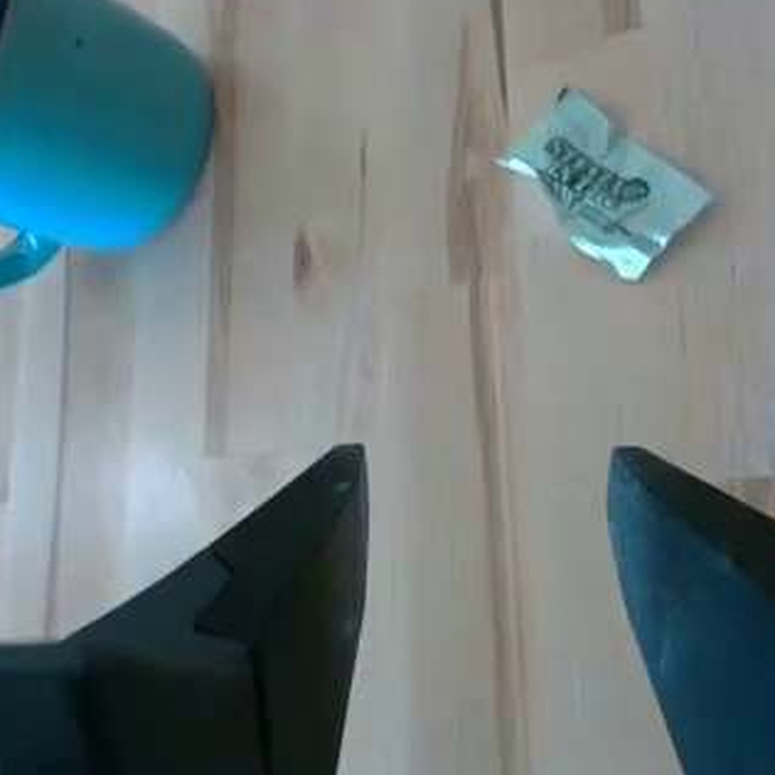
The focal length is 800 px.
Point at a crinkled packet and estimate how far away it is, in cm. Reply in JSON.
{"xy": [626, 200], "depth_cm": 21.5}
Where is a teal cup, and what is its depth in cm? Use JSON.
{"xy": [25, 99], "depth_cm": 25.7}
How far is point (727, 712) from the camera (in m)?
0.07
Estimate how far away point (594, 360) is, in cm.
21.6
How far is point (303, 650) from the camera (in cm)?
7.0
